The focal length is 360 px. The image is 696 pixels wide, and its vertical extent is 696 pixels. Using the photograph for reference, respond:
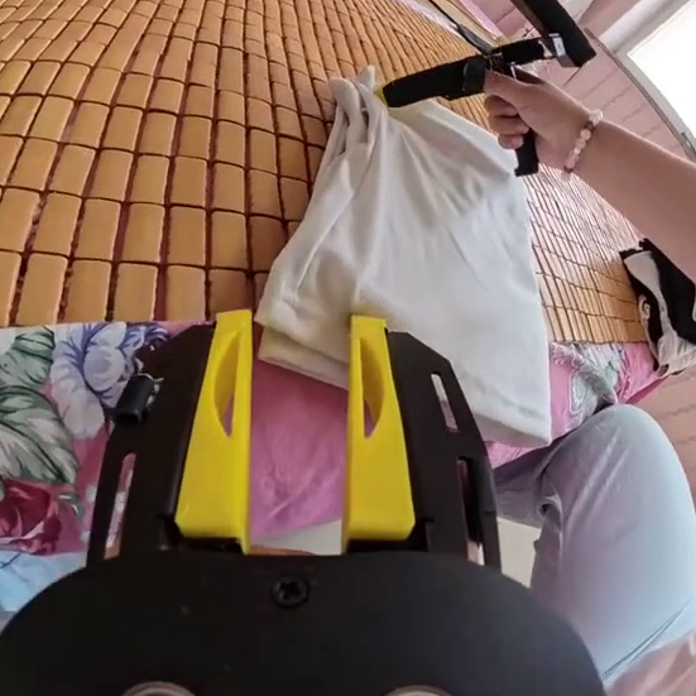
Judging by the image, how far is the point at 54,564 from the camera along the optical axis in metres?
0.117

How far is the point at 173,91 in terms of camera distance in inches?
7.28

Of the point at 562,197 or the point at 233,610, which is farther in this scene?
the point at 562,197

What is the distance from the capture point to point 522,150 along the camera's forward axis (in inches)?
10.58

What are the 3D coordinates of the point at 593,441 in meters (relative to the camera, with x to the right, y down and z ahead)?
(0.285, 0.113, 0.358)

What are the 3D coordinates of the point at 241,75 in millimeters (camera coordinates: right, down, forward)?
(-80, -217, 222)

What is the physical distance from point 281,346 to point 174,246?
0.249 feet

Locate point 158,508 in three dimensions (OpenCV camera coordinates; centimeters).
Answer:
(-3.6, 3.3, 6.0)

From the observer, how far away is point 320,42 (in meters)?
0.306

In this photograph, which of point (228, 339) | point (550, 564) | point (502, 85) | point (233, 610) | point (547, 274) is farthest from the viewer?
point (547, 274)

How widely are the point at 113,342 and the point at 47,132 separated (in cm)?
14.3

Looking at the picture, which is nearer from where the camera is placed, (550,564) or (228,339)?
(228,339)

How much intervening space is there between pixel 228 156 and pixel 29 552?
0.818 ft

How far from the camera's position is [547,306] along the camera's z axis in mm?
340

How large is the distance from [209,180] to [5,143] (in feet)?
0.425

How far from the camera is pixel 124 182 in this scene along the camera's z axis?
0.157 metres

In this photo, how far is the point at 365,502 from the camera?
0.227ft

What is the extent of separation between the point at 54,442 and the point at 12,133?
17.8 cm

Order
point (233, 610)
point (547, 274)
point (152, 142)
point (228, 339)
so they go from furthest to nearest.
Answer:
point (547, 274), point (152, 142), point (228, 339), point (233, 610)

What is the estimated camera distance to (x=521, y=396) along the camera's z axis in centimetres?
23.3

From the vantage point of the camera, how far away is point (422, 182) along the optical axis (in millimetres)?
246

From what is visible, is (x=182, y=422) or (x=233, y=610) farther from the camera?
(x=182, y=422)

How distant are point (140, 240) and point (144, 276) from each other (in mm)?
21
